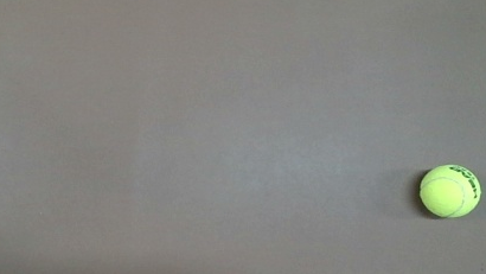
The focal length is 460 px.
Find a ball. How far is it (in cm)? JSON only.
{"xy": [449, 189], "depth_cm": 55.2}
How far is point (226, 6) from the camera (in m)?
0.640
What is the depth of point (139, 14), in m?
0.651
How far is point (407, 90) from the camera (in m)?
0.613
